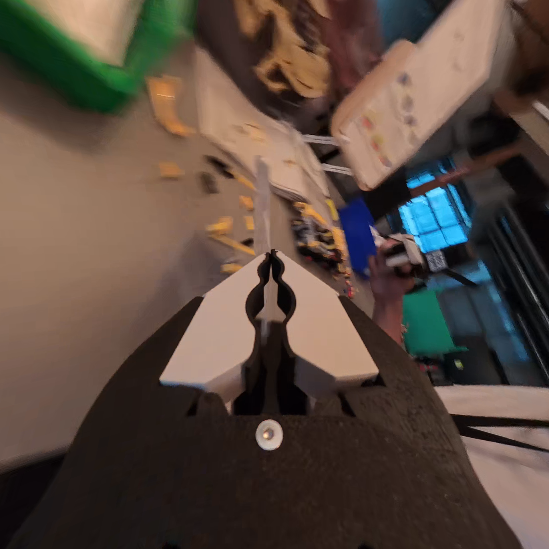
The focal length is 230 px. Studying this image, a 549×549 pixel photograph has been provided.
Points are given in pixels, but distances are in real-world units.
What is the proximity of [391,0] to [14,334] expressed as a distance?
276.6 cm

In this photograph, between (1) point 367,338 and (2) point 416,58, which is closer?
(1) point 367,338

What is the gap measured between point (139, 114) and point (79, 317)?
20.4cm

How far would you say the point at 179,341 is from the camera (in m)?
0.07

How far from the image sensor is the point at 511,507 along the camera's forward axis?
0.23 metres

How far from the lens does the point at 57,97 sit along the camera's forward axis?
0.17 m

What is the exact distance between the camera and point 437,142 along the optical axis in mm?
4854

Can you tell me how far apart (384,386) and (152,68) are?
1.215ft

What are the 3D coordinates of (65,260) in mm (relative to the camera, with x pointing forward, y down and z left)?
(145, -9, 132)

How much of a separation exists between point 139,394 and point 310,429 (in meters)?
0.04

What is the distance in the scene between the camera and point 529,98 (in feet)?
11.80

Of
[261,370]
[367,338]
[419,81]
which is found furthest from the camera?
[419,81]

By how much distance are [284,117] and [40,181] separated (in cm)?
55.7

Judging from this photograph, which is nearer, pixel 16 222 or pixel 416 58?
pixel 16 222

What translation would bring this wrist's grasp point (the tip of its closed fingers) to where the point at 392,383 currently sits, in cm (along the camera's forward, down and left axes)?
(-8.9, 4.5, -3.3)

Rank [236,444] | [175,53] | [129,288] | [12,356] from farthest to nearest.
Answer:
[175,53] > [129,288] > [12,356] > [236,444]

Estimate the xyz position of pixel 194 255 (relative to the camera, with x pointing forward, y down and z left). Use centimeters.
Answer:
(23.3, -1.9, 8.0)

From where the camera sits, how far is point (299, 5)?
0.37 metres

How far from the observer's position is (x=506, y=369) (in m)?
4.88

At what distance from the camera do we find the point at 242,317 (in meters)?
0.09

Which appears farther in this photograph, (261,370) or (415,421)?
(261,370)

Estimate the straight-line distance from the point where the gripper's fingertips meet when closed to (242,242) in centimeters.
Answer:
16.0

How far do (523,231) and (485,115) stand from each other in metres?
2.32

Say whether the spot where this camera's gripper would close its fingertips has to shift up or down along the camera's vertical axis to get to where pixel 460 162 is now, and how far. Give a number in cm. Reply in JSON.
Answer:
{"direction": "up", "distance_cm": 237.7}

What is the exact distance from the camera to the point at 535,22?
2.96 metres

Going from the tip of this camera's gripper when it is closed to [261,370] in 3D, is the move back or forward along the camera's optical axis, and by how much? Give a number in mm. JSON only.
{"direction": "forward", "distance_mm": 82}

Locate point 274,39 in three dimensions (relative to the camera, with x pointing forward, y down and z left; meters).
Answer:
(0.408, -0.417, 0.000)
